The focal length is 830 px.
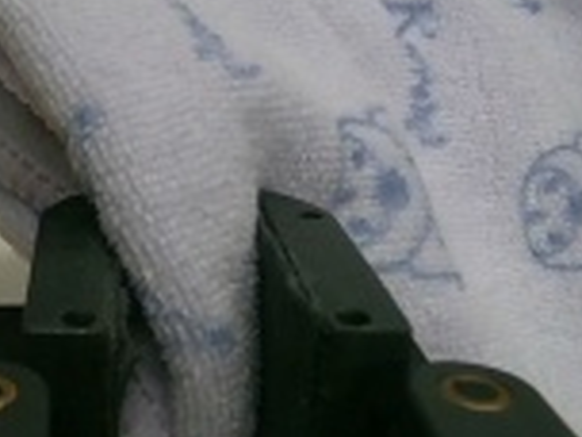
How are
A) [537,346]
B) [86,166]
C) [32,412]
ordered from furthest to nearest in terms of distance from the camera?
[537,346] → [86,166] → [32,412]

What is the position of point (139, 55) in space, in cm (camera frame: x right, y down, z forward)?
(-1.6, -1.8, 8.8)

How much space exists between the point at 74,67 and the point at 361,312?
37 millimetres

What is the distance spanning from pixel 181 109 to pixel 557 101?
82 mm

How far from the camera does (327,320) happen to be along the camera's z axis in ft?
0.254

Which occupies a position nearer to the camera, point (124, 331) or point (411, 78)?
point (124, 331)

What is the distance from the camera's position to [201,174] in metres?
0.089

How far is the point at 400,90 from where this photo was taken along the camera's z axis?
5.13 inches

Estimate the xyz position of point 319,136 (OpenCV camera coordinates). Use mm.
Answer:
(3, -10, 99)

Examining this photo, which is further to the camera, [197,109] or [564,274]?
[564,274]

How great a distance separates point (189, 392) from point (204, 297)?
0.033 ft

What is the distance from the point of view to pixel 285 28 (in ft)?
0.345

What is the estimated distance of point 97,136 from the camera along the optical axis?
8.4 cm

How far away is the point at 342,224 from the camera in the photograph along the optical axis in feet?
0.338

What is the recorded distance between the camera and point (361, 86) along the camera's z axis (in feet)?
0.374

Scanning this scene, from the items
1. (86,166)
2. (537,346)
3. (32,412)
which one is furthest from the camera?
(537,346)

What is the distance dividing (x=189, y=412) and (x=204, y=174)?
2.5 cm

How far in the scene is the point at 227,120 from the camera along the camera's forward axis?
92 millimetres

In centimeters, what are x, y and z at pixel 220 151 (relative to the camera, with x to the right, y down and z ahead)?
(-0.8, -0.7, 9.1)

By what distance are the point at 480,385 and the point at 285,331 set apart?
0.061 feet

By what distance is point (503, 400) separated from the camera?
0.249 feet

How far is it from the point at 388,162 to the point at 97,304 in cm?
4.5
